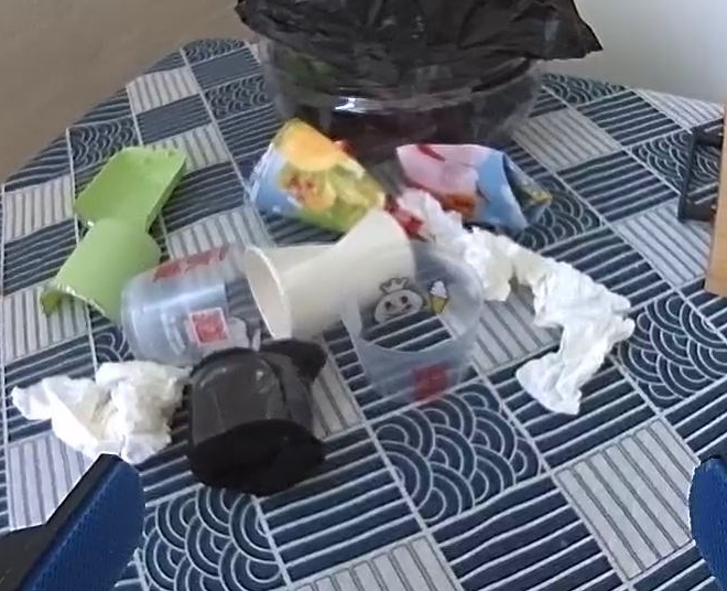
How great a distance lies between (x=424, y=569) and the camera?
313 millimetres

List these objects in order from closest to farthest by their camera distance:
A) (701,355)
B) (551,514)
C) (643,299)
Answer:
(551,514)
(701,355)
(643,299)

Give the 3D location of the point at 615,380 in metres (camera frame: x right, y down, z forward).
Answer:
(0.146, 0.051, 0.374)

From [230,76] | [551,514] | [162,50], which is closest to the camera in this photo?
[551,514]

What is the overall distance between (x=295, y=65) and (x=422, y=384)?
246mm

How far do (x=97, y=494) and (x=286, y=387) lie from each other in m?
0.249

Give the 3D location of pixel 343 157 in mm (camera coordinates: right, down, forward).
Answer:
(-14, -92, 449)

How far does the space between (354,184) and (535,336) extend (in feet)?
0.510

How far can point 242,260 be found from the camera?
1.261 feet

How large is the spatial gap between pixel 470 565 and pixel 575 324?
0.483 feet

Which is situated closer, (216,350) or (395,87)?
(216,350)

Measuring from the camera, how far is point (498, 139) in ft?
1.710

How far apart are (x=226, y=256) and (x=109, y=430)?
12.0 cm

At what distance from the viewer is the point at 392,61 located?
429mm

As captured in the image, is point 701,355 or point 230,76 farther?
point 230,76

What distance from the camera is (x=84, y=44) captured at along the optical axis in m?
0.868

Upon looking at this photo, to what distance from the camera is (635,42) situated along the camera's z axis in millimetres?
687

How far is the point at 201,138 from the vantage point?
2.006 ft

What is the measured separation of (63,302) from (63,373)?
0.072 metres

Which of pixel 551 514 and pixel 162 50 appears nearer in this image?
pixel 551 514

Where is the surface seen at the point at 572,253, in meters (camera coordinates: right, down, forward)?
(0.143, -0.029, 0.450)

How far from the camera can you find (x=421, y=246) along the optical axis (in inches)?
16.62

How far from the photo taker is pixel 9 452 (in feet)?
1.264
